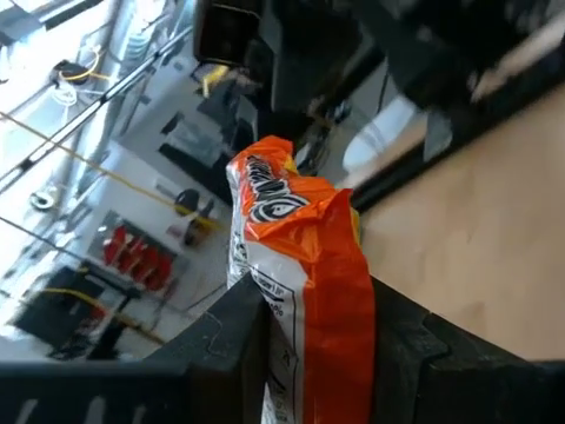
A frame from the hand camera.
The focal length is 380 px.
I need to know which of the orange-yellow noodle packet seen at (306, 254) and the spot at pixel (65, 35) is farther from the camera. the spot at pixel (65, 35)
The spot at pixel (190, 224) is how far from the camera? approx. 5.18 m
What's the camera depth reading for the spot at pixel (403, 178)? approx. 0.66 m
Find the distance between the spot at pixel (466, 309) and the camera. approx. 0.40 m
